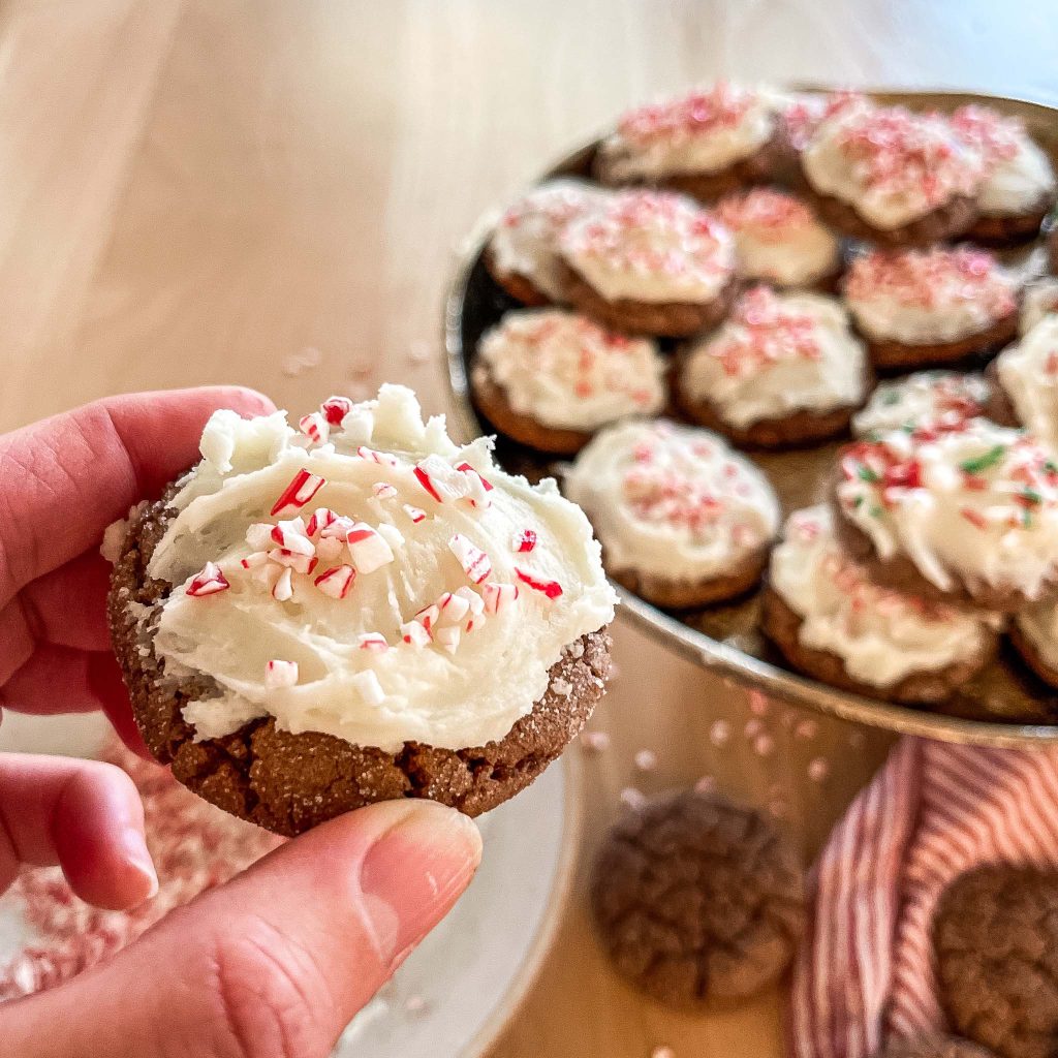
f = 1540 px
Prompt: What's the z-distance of the frosted cookie seen at (359, 619) from the camera? Use a full sentence.
Response: The frosted cookie seen at (359, 619) is at a depth of 0.18 m.

Prompt: What's the z-distance of the chocolate cookie seen at (323, 759) from the camera? Use a full sentence.
Response: The chocolate cookie seen at (323, 759) is at a depth of 0.18 m.

Prompt: What gripper opening do I need for the chocolate cookie seen at (323, 759)? Use a full sentence.
Response: From the image, the width of the chocolate cookie seen at (323, 759) is estimated at 0.05 m.

Prompt: Planning a pinch grasp on the frosted cookie seen at (359, 619): how wide is it? Use a full sentence.
Response: Width-wise, the frosted cookie seen at (359, 619) comes in at 0.06 m.

